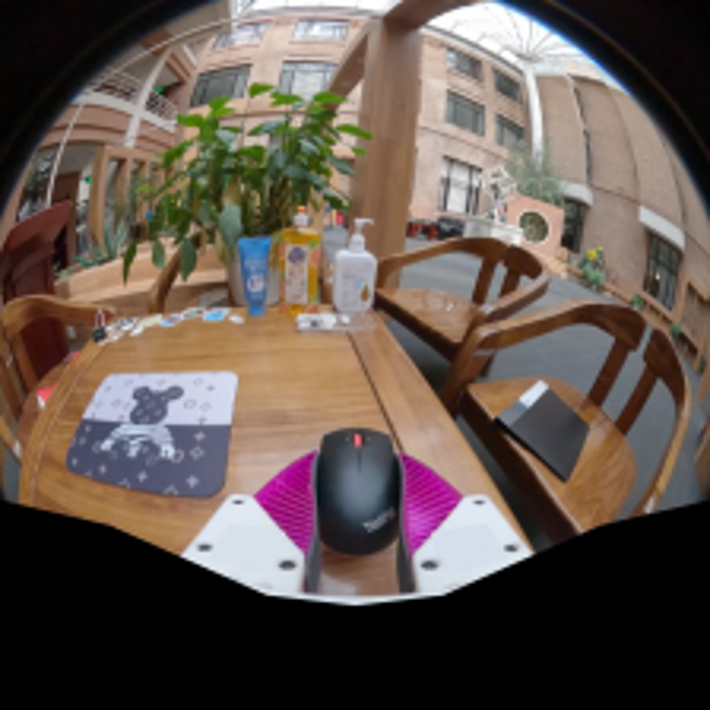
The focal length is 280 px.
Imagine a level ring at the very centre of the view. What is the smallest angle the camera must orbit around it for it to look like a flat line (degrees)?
31
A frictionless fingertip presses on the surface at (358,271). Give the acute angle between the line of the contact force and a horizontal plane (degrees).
1
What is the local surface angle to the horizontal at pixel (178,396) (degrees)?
0
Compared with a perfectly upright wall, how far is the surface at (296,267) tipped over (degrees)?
0
